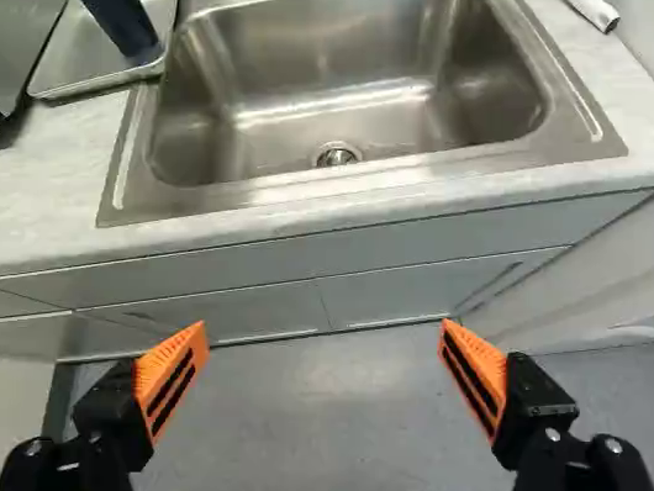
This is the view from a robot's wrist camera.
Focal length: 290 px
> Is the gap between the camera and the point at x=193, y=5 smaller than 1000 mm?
yes
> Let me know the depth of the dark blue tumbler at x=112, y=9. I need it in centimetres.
Roughly 37.9 cm from the viewpoint.
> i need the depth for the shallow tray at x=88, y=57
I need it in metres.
Looks like 0.445 m.
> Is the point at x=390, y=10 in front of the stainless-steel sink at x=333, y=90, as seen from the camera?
yes
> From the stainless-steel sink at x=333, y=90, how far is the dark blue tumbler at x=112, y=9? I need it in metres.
Around 0.373 m, point to point.
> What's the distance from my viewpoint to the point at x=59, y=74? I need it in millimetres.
424 mm or so.
